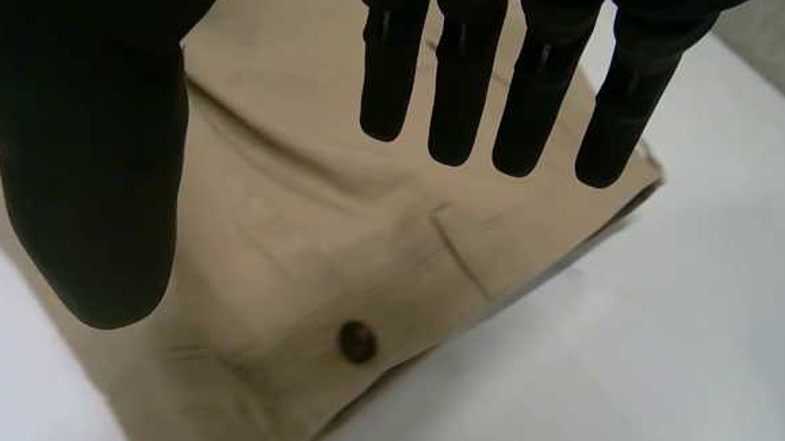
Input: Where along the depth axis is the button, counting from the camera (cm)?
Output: 25.3cm
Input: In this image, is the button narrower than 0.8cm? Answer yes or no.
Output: No
